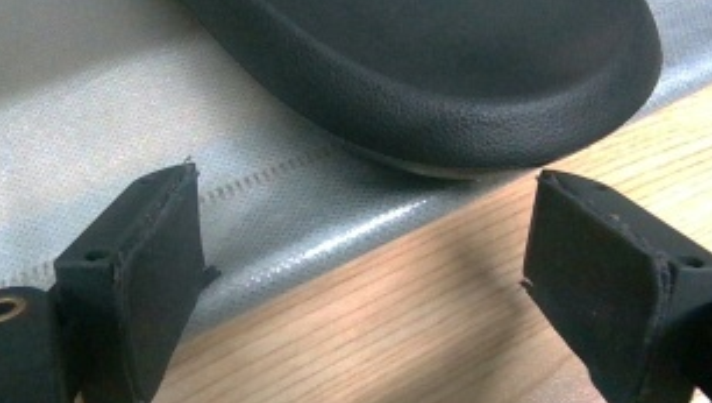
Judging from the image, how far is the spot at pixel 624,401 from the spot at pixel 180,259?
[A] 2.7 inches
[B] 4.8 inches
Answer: A
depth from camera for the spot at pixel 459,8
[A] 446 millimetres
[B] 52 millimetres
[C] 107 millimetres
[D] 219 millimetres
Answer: C
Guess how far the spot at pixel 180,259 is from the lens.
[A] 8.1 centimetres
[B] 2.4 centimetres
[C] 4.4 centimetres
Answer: A
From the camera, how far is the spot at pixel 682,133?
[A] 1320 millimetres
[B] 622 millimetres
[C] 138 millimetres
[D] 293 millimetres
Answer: C
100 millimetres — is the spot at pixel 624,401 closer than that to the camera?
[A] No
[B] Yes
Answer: B
